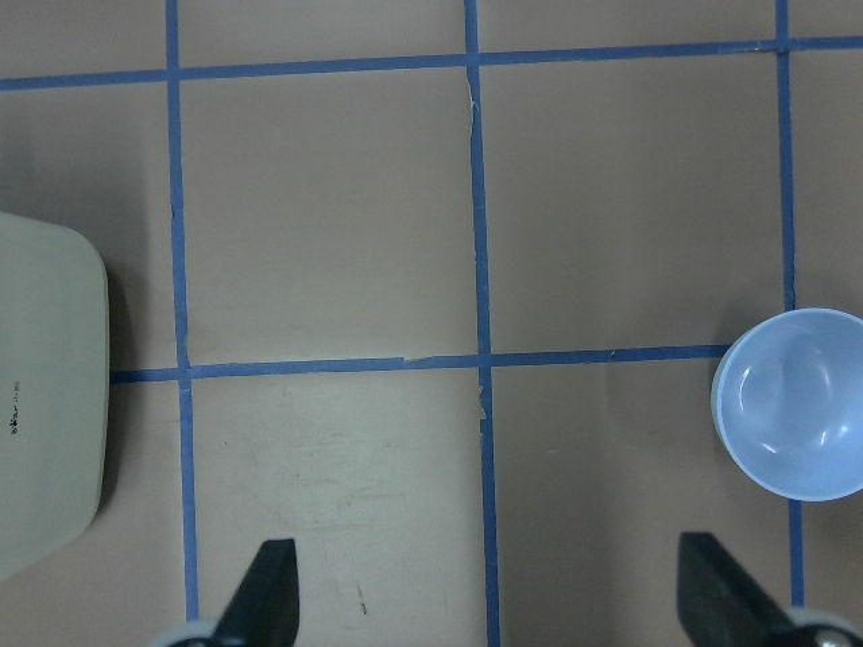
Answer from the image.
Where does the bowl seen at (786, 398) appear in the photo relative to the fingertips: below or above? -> Above
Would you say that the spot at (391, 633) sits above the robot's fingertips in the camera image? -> No
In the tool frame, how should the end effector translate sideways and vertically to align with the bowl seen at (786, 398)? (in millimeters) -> Right 259 mm; down 36 mm
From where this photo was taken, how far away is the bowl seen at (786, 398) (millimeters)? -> Approximately 487 mm
